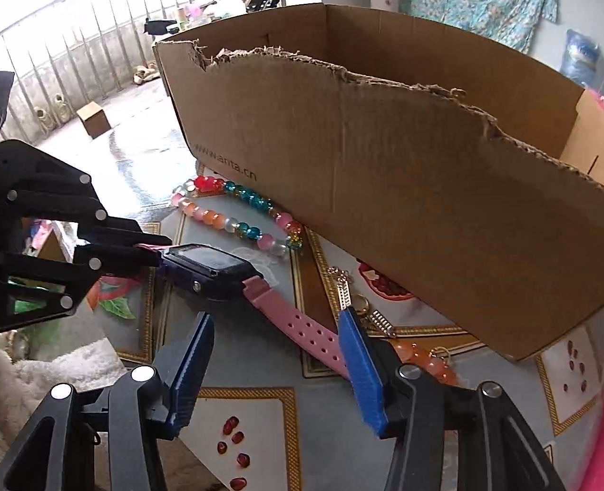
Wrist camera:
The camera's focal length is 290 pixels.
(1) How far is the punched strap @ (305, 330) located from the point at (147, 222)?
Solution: About 15.4cm, straight-line.
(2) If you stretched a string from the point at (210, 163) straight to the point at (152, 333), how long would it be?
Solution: Somewhere around 14.3cm.
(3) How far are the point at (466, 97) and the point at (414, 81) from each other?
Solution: Roughly 6.0cm in a straight line.
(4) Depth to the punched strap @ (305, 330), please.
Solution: Depth: 14.0cm.
